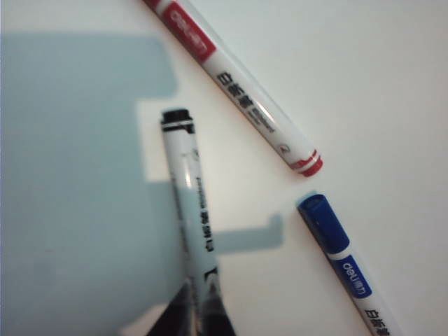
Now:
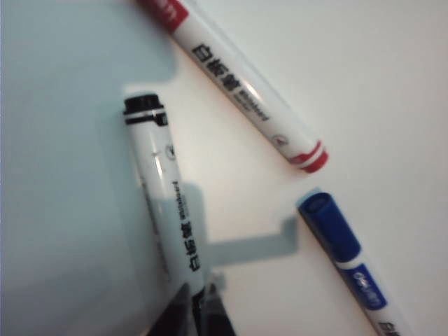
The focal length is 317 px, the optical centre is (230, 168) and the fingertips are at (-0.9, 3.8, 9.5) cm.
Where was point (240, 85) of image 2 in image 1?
[253, 104]
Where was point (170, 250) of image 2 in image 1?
[191, 233]
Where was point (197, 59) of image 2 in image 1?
[219, 83]
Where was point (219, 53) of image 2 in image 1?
[238, 79]
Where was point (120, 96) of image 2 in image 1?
[157, 109]
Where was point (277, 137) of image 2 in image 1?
[281, 146]
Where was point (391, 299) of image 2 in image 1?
[376, 289]
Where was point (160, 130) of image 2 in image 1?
[189, 137]
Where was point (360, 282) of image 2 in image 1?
[349, 272]
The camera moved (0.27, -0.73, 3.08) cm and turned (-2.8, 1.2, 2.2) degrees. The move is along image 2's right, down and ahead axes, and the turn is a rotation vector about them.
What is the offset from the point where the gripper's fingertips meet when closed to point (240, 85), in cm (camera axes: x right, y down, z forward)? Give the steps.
In image 1: (253, 104)
Lens distortion: small
Corrected for the turn = (253, 104) rotated by (2.8, -1.2, -2.2) degrees = (244, 87)
Parallax in x = 244 - 240 = 4 px, too small to triangulate
Estimated depth: about 12.2 cm
Right of the camera = (x - centre x) * depth / focal length = (240 - 230) * 12.2 / 317 = 0.4 cm
Down from the camera = (y - centre y) * depth / focal length = (85 - 168) * 12.2 / 317 = -3.2 cm
From the fingertips = (right, down, depth) - fingertips = (0.4, -3.2, 12.2) - (-0.9, 3.8, 9.5) = (1.3, -7.0, 2.7) cm
Is that point where the fingertips would close? no
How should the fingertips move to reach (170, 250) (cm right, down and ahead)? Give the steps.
In image 1: (191, 233)
Lens distortion: small
Corrected for the turn = (191, 233) rotated by (2.8, -1.2, -2.2) degrees = (187, 219)
Parallax in y = 219 - 250 = -31 px
Pixels from centre = 219 - 168 = 51 px
Depth = (focal length * move down - pixels from centre * move ahead) / parallax = (317 * (-0.73) - 51 * 3.08) / (-31) = (-231.41 - 157.08) / (-31) = -388.49 / (-31) = 12.5 cm
Right of the camera = (x - centre x) * depth / focal length = (170 - 230) * 12.5 / 317 = -2.4 cm
Down from the camera = (y - centre y) * depth / focal length = (250 - 168) * 12.5 / 317 = 3.2 cm
From the fingertips = (right, down, depth) - fingertips = (-2.4, 3.2, 12.5) - (-0.9, 3.8, 9.5) = (-1.5, -0.6, 3.0) cm
Is that point where the fingertips would close? no
